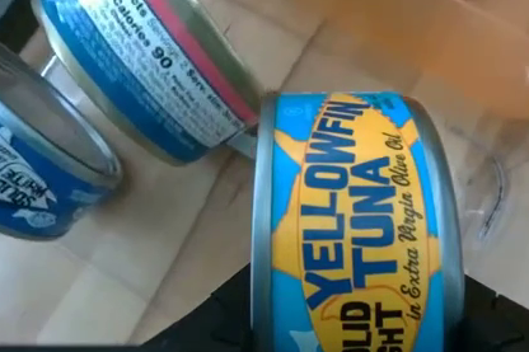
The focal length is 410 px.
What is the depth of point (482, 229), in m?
0.18
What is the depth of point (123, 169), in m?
0.20
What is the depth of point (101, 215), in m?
0.20
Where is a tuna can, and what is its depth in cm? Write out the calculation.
Location: (356, 299)
Edge pixels: (253, 251), (459, 251)
Size in the image = 459 - 253 = 206 px
Physical size ~ 3.4 cm
Distance from the camera = focal length * physical size / size in the image = 410 * 3.4 / 206 = 6.8 cm
